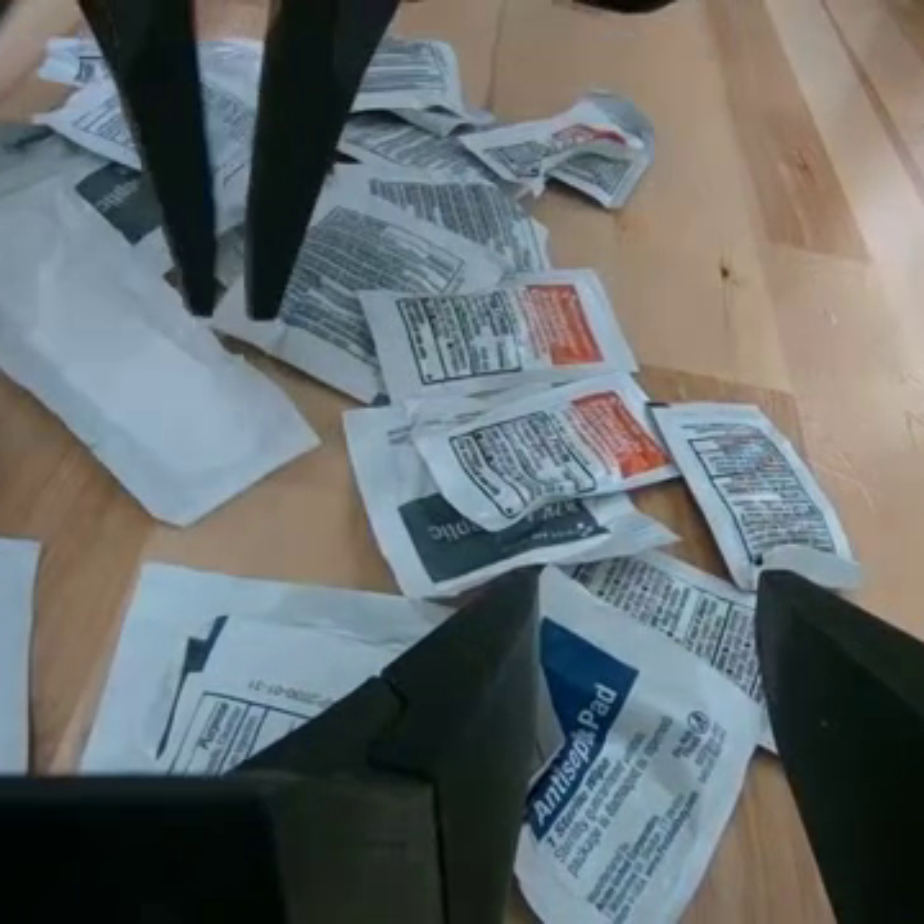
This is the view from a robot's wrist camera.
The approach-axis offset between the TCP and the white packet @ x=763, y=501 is 0.068 m.
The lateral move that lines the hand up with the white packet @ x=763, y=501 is 0.029 m right.
